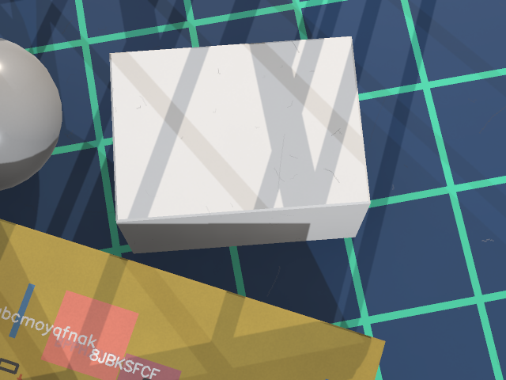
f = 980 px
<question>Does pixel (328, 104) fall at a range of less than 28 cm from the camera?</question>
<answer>no</answer>
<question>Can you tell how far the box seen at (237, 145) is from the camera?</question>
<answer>38.9 cm</answer>
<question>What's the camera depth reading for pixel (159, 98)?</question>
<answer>39.4 cm</answer>
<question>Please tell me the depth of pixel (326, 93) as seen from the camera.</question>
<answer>39.5 cm</answer>
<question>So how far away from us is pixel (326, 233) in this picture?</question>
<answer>42.7 cm</answer>
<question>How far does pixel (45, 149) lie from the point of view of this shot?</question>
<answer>41.2 cm</answer>
